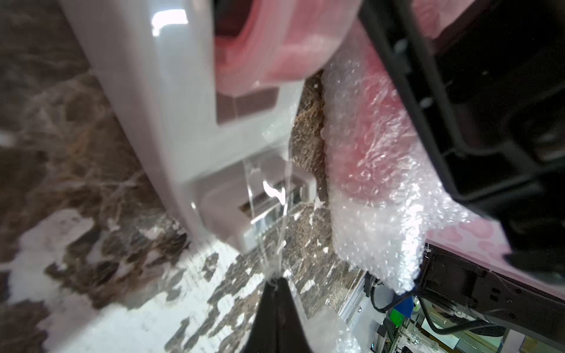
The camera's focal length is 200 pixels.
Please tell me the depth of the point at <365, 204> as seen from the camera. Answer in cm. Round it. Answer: about 15 centimetres
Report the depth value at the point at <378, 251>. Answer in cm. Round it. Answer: about 16 centimetres
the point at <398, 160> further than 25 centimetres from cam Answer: no
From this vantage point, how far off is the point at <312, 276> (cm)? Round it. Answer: about 20 centimetres
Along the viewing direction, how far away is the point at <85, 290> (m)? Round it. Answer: about 0.07 metres
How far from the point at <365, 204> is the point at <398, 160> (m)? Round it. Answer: about 0.04 metres
